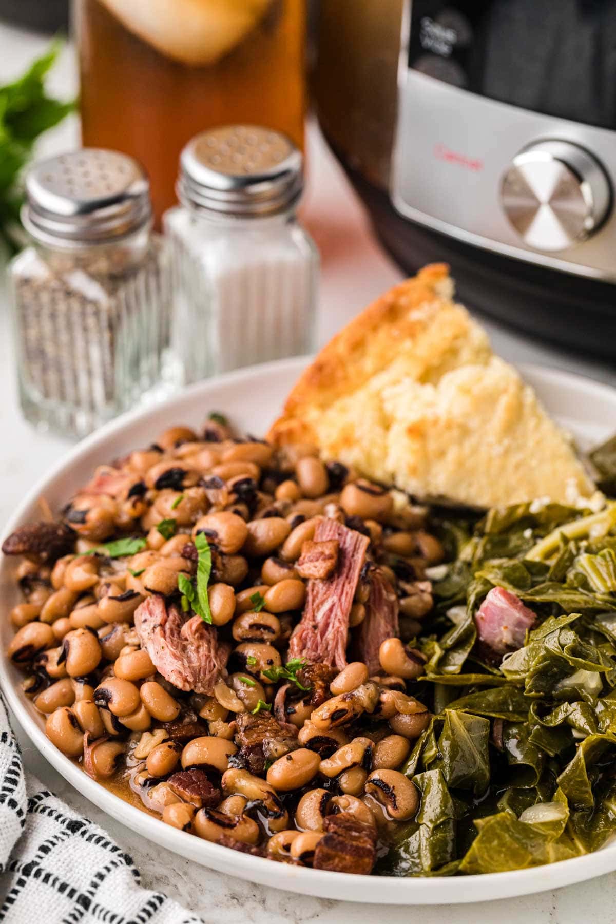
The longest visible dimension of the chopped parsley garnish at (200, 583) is 2.3 cm.
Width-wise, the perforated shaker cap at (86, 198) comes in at 4.3 cm.
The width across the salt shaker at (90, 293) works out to 5.5 cm.
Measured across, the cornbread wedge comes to 5.9 cm.
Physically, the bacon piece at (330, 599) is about 3.9 cm in length.
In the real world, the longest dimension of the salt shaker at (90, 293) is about 9.9 cm.
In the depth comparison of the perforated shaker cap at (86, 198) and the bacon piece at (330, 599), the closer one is the bacon piece.
